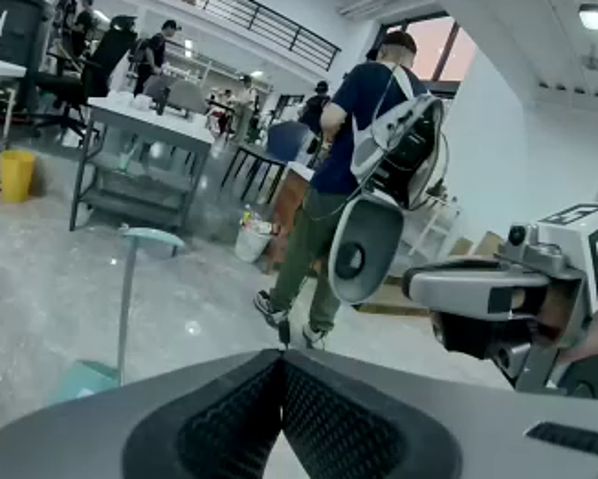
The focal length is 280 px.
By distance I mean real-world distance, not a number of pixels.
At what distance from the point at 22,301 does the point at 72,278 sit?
269 mm

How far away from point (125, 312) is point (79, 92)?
2024 millimetres

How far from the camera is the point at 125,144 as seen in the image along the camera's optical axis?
1607mm

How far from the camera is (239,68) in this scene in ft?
20.988

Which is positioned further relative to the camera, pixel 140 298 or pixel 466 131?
pixel 466 131

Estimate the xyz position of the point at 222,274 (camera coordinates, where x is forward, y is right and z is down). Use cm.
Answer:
(172.3, -48.1, 22.7)

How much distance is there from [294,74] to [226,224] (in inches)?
258.10

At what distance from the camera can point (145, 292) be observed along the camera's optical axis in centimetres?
124.4

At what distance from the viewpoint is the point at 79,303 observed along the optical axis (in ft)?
3.186

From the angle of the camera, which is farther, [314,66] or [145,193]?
[314,66]

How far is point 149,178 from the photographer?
1.470 meters

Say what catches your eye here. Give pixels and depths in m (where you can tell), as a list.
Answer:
- yellow bin (13,177)
- backpack (413,147)
- dustpan (81,382): 0.717 m

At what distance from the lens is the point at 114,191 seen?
63.67 inches

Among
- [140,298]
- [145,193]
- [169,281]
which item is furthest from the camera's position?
[145,193]

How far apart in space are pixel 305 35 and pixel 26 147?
24.424ft

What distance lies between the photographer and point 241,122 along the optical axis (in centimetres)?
486.0

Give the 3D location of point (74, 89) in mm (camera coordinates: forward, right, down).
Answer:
(1503, -1656, -1097)

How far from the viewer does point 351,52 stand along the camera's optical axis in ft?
21.389
